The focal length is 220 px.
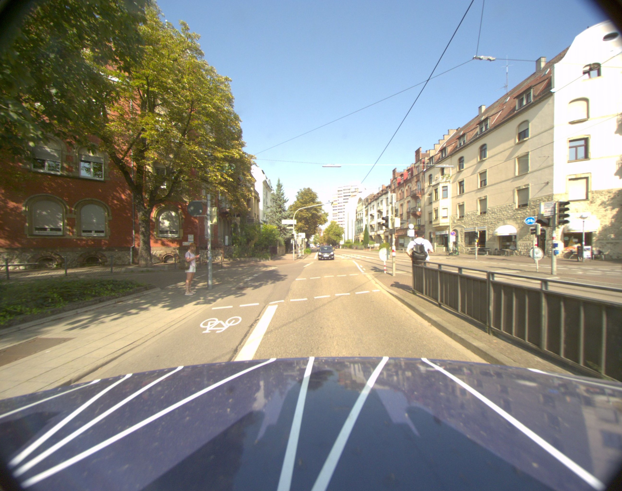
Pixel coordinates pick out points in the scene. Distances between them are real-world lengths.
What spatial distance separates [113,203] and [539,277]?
1019 inches

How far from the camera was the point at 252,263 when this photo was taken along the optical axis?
1924cm

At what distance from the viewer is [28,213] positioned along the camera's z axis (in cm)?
1344

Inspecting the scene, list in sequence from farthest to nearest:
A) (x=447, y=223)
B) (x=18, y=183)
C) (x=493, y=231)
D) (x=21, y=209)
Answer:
1. (x=447, y=223)
2. (x=493, y=231)
3. (x=21, y=209)
4. (x=18, y=183)

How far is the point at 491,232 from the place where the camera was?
87.0 ft

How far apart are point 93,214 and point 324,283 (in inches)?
693

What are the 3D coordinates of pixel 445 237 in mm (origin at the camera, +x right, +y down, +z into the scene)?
(24755, -1900, 40570)

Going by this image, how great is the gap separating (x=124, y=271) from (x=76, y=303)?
9.59 metres

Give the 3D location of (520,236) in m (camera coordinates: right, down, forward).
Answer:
(21.84, -1.21, 22.88)

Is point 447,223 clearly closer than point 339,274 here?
No

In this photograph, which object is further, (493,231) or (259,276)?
(493,231)

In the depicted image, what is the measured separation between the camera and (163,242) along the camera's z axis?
17533 mm

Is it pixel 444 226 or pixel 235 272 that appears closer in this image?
pixel 235 272

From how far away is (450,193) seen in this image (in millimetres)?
33629

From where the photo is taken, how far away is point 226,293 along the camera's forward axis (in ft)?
26.8

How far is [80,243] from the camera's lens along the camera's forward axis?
14.9 metres

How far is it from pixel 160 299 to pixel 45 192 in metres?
14.6

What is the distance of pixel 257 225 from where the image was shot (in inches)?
1218

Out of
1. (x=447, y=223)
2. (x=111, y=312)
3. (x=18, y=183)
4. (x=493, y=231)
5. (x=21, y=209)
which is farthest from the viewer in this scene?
(x=447, y=223)

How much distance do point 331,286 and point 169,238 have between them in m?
15.5

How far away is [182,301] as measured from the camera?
696 cm

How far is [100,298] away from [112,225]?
543 inches

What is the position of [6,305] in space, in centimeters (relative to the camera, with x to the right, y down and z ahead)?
(-604, 113, 432)
